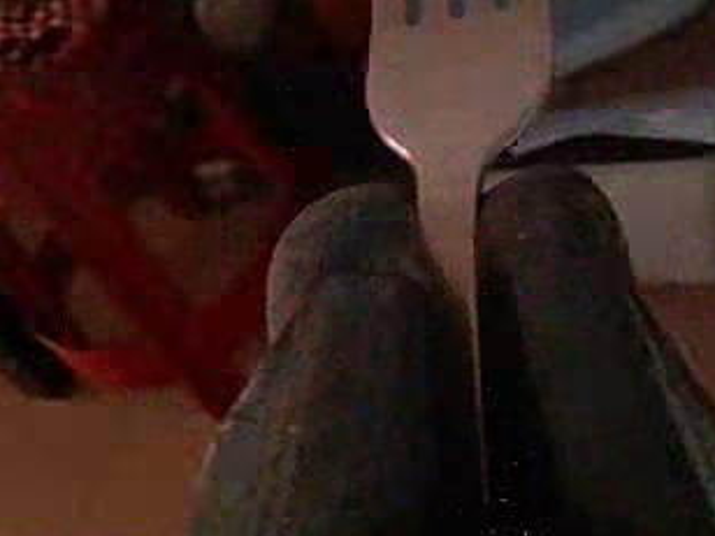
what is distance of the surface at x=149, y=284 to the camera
Around 943 millimeters.
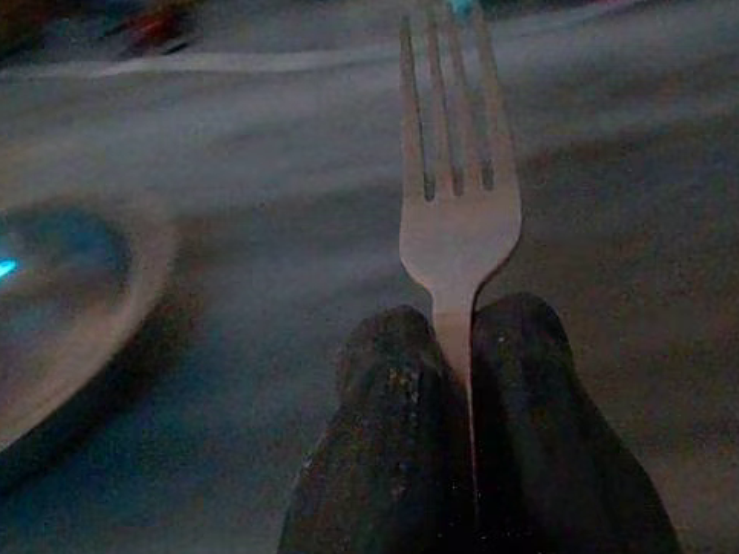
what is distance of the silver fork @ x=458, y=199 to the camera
Around 118 millimeters.
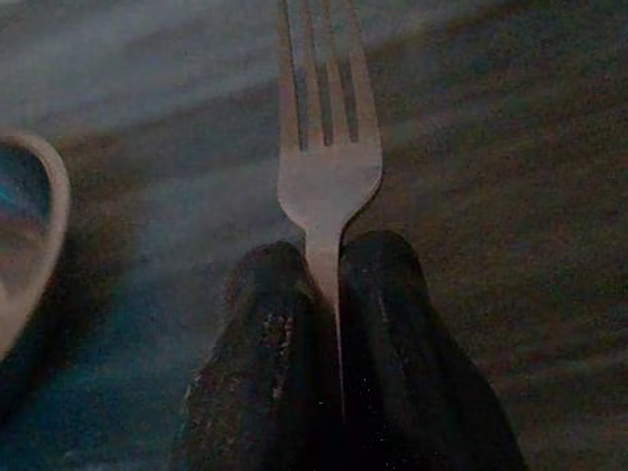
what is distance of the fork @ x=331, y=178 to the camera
Around 121 millimeters.
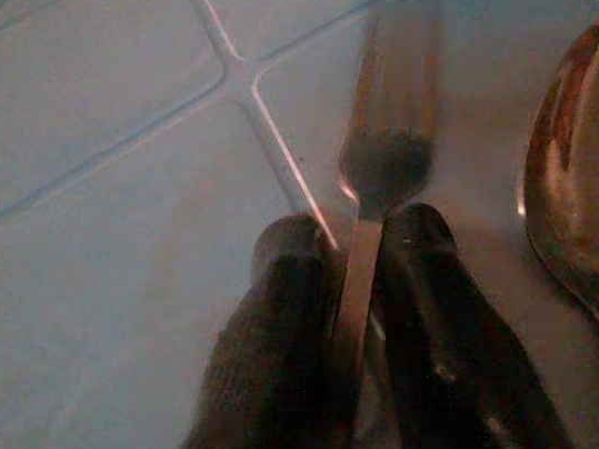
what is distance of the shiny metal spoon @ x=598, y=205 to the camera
Around 92 millimeters.
